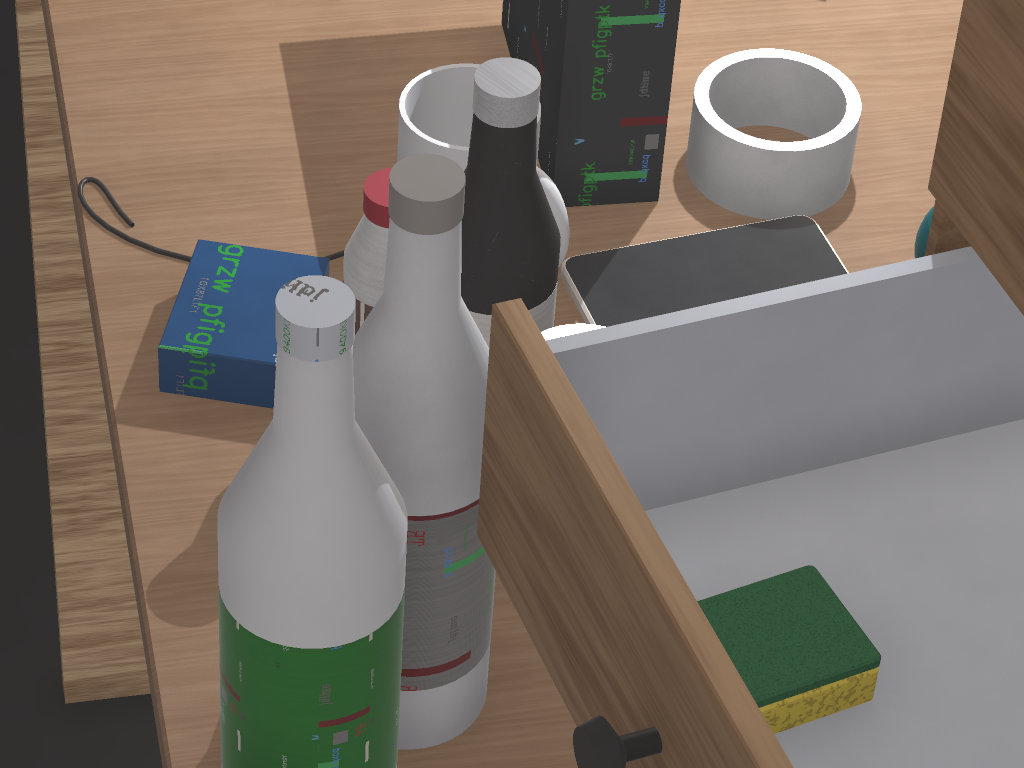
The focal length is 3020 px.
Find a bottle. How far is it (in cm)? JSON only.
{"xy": [311, 563], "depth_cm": 117.6}
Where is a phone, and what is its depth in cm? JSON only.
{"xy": [698, 269], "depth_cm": 160.7}
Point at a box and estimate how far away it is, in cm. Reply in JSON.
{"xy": [229, 323], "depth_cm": 152.0}
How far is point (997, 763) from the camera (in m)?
1.180
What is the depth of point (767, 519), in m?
1.272
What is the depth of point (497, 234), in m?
1.386
